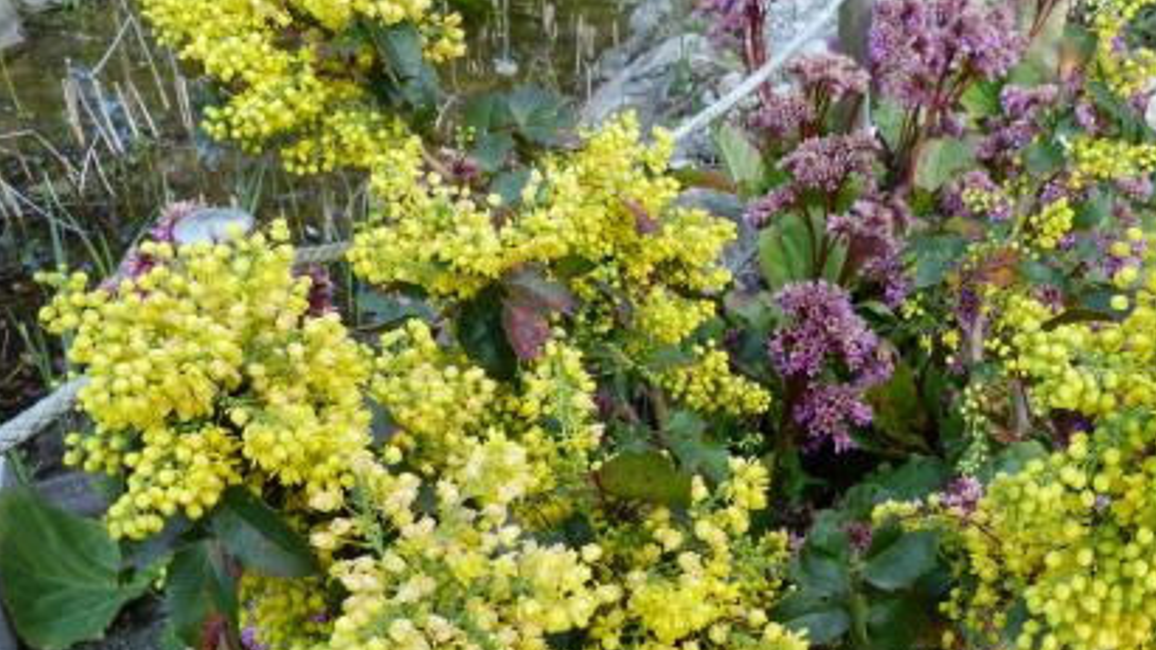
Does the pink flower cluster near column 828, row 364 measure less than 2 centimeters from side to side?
No.

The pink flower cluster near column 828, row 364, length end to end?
Probably 6.8 centimeters.

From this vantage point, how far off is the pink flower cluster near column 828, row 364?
Approximately 68.4 centimeters.

